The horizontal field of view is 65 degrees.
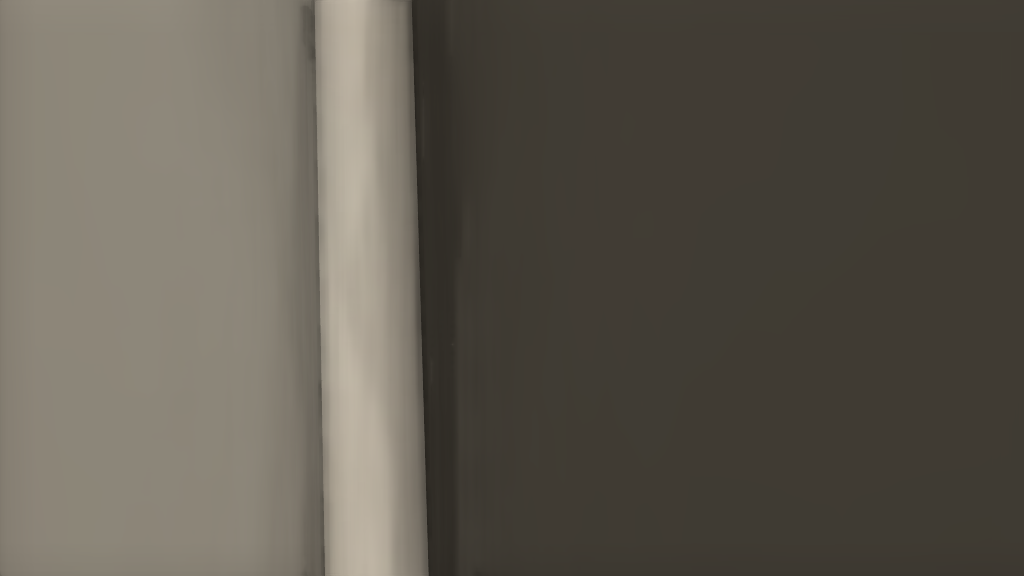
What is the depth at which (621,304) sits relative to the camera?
0.199m

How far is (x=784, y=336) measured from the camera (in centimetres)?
12.3

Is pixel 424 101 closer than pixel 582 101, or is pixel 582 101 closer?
pixel 582 101

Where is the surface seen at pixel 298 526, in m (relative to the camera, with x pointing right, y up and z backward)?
(-0.124, -0.139, -0.472)

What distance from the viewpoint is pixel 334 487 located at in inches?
31.31

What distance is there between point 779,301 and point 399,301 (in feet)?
2.354

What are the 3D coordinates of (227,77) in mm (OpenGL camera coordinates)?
(-85, 63, -241)

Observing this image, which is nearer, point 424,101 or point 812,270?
point 812,270

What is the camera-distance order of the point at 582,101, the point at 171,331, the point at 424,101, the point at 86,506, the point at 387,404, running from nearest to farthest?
1. the point at 86,506
2. the point at 171,331
3. the point at 582,101
4. the point at 424,101
5. the point at 387,404

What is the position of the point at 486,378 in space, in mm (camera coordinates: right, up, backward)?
(-13, -46, -411)

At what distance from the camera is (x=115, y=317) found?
124 mm

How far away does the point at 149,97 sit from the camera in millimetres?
148

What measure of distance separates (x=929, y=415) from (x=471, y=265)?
371mm

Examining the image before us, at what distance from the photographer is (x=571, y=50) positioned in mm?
239

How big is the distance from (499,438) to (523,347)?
0.076 meters

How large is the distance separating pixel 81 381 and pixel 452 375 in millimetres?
455

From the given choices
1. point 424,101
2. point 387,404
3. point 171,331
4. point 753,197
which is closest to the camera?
point 753,197

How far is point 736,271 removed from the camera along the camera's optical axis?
0.453 feet

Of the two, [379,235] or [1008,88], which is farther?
[379,235]

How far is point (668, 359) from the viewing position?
0.555 feet

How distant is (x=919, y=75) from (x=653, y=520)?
4.60 inches

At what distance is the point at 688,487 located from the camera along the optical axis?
160mm

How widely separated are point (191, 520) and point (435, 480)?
543mm
